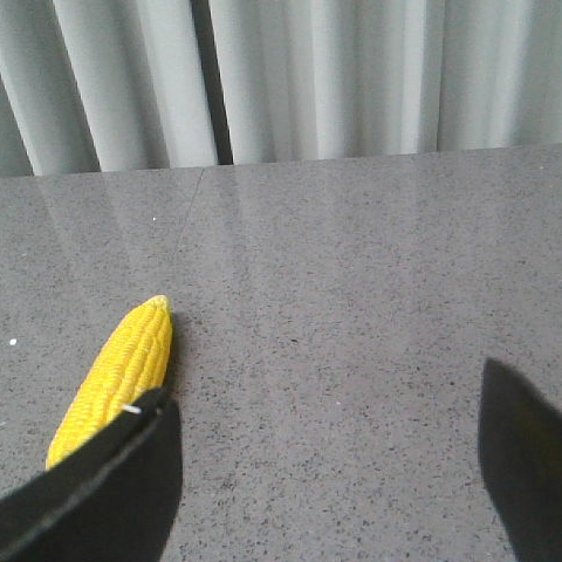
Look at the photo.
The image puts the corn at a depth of 14.8 inches.
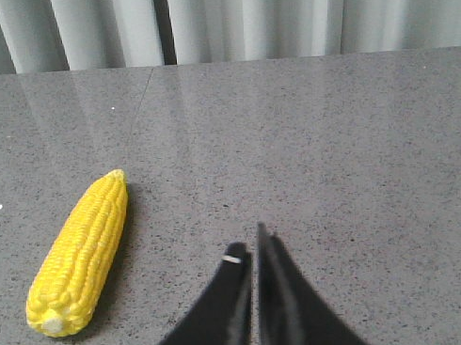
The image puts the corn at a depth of 12.9 inches.
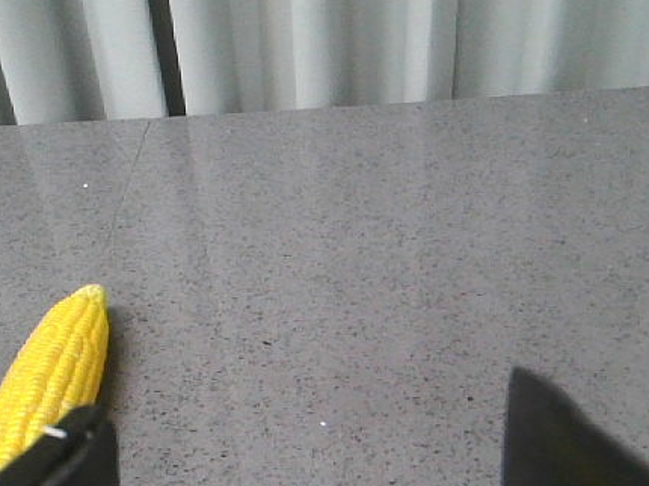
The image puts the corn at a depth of 14.9 inches.
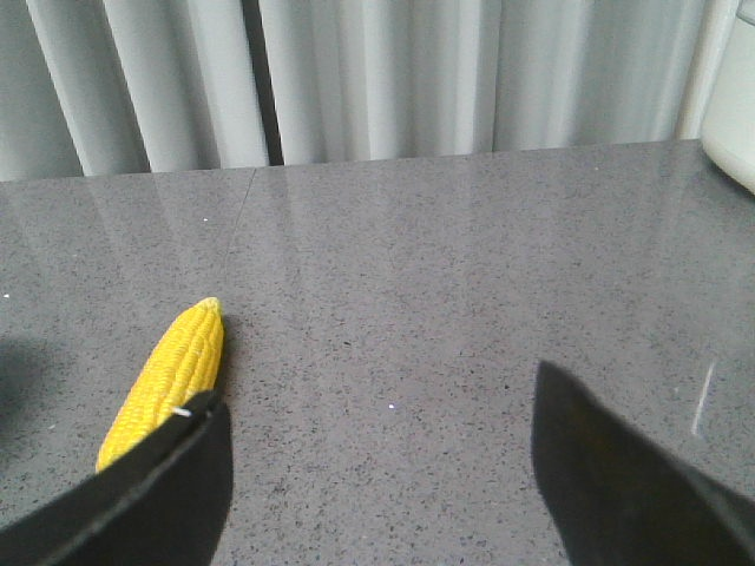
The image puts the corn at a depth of 14.9 inches.
